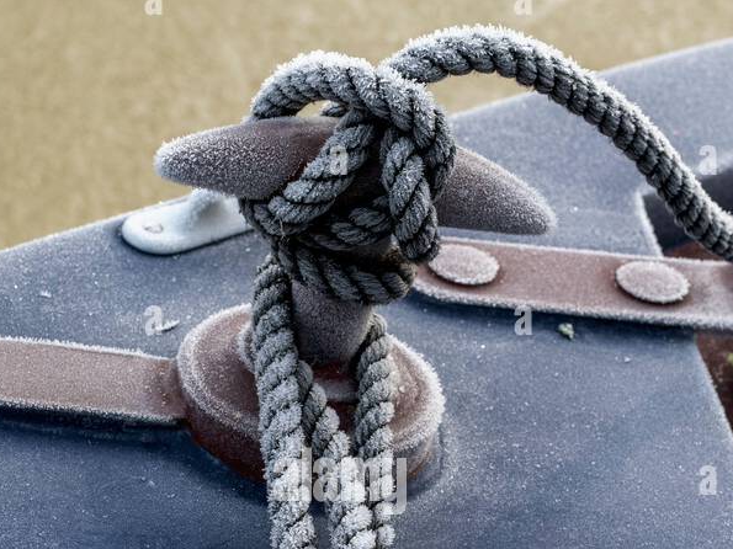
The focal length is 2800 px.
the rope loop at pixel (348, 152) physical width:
8.7 cm
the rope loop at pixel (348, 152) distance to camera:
115.0 cm
